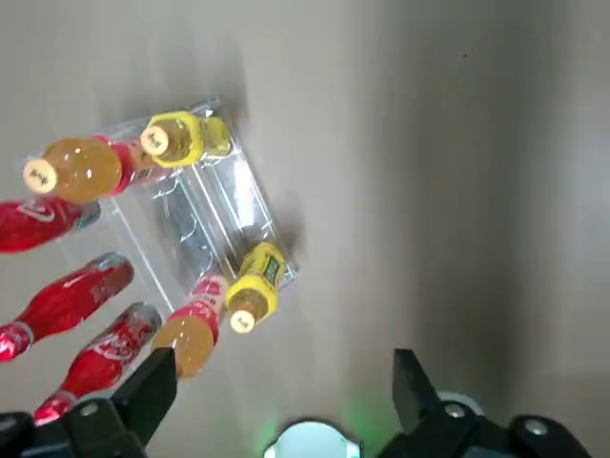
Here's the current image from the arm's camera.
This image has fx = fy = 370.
depth from camera for the spot at pixel <142, 209>
No need to be exact. Looks like 62 cm.
What's the range from the camera to the spot at pixel <135, 386>? No need to be exact. About 11 cm from the camera.
Could you estimate how far the spot at pixel <212, 245> is from the camera? No need to be exact. Approximately 63 cm.
quick q: the spot at pixel <454, 438> under 4 cm from the cam? No
In this picture, how far from the camera is the spot at pixel <385, 282>? No need to be exact. 65 cm, roughly.
